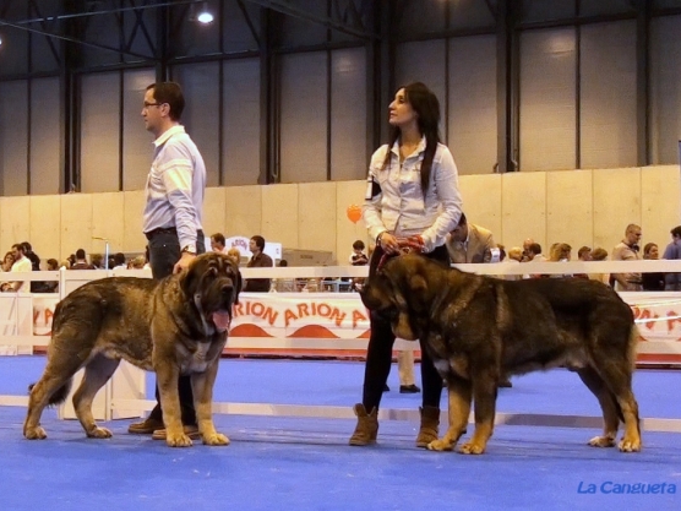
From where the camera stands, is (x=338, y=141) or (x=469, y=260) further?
(x=338, y=141)

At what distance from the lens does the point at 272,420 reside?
6.64 meters

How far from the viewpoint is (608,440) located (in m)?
5.30

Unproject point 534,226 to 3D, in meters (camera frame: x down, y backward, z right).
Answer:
(-0.62, -21.30, 4.09)

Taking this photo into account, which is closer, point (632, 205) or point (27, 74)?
point (632, 205)

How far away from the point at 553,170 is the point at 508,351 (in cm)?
1700

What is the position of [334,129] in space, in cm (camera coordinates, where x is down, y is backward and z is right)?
(-297, -2378, -13)

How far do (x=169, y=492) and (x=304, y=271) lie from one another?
2380mm

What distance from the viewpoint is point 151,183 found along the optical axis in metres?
5.64

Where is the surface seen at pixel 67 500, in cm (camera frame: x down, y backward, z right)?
(91, -373, -101)

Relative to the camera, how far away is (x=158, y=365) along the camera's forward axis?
518 centimetres

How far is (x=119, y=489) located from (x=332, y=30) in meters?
20.5

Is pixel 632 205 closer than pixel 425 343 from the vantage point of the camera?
No

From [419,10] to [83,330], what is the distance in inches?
738

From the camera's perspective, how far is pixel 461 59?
22477mm

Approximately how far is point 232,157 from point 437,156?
19.9m

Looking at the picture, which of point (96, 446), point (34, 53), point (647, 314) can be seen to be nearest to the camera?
point (96, 446)

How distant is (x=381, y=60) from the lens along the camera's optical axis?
2302 cm

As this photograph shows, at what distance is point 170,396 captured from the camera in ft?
17.0

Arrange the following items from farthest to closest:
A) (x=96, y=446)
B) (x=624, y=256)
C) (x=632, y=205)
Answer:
(x=632, y=205) > (x=624, y=256) > (x=96, y=446)

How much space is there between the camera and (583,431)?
6.03m

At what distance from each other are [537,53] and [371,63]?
3.72 m

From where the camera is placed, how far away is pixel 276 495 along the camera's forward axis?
3.84 metres
